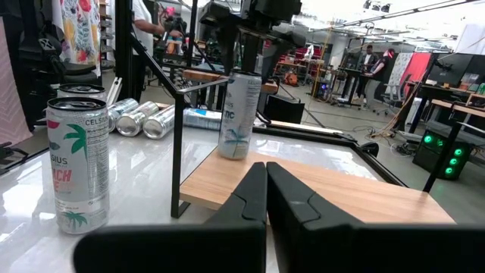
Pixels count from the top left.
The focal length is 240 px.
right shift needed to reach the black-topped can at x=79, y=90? Nope
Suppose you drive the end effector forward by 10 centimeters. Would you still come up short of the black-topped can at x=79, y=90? Yep
